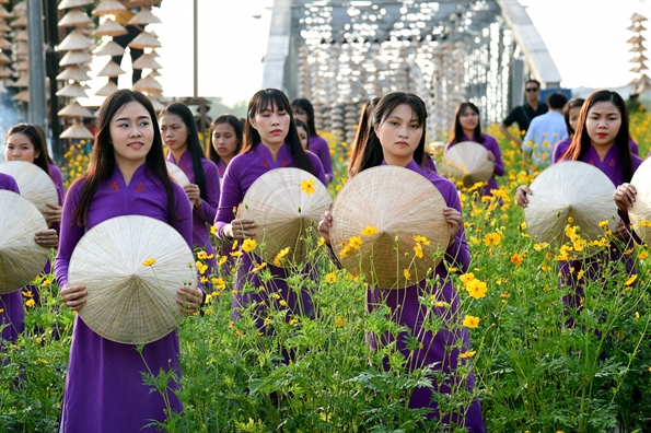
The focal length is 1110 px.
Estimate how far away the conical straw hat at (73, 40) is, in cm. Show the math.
Endpoints: (56, 47), (91, 44)
Physical span ≈ 36.1 cm
Span in pixels = √((91 − 56)² + (47 − 44)²) = 35 px
Distance = focal length × physical span ÷ span in pixels = 1110 × 36.1 ÷ 35 = 1144.9 cm
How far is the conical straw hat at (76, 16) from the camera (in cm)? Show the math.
Endpoints: (57, 23), (91, 21)
Physical span ≈ 33.1 cm
Span in pixels = √((91 − 57)² + (23 − 21)²) = 34 px
Distance = focal length × physical span ÷ span in pixels = 1110 × 33.1 ÷ 34 = 1080.6 cm
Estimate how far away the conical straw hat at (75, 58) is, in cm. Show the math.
Endpoints: (60, 59), (91, 57)
Physical span ≈ 32.7 cm
Span in pixels = √((91 − 60)² + (59 − 57)²) = 31 px
Distance = focal length × physical span ÷ span in pixels = 1110 × 32.7 ÷ 31 = 1170.9 cm
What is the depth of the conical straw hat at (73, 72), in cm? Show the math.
Endpoints: (56, 76), (90, 78)
Physical span ≈ 35.5 cm
Span in pixels = √((90 − 56)² + (78 − 76)²) = 34 px
Distance = focal length × physical span ÷ span in pixels = 1110 × 35.5 ÷ 34 = 1159.0 cm
